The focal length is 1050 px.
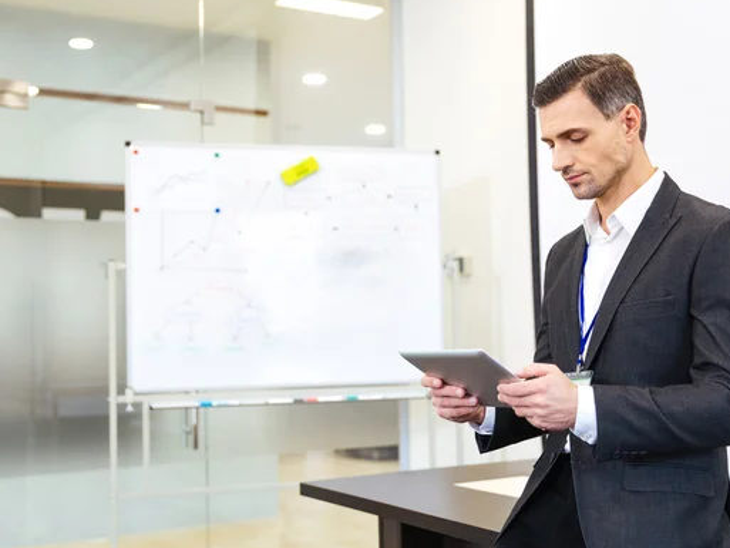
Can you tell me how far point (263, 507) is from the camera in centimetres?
421

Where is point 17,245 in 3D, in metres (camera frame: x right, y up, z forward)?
(-1.28, 0.11, 3.89)

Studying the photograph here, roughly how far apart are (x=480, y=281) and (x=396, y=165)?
0.58m

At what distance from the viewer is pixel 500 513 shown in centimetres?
213

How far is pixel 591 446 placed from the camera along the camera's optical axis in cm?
158

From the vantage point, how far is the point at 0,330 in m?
3.87

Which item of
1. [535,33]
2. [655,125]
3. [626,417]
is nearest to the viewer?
[626,417]

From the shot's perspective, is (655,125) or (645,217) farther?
(655,125)

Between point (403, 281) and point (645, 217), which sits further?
point (403, 281)

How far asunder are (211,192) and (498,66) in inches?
47.6

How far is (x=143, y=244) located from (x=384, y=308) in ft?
2.97

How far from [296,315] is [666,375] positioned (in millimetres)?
2266

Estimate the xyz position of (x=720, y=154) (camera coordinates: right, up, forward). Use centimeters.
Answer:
(96, 32, 280)

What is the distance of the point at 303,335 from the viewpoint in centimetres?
375

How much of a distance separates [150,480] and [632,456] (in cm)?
281

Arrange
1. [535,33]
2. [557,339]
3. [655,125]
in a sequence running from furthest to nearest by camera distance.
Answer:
[535,33] → [655,125] → [557,339]

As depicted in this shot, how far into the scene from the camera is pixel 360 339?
3.81m

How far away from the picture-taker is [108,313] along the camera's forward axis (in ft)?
12.5

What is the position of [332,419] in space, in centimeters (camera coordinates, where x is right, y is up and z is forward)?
(-13, -60, 429)

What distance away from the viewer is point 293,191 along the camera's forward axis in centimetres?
378

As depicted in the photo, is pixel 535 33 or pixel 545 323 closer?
pixel 545 323

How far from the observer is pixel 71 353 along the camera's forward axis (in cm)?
395

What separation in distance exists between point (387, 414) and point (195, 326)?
1.14m
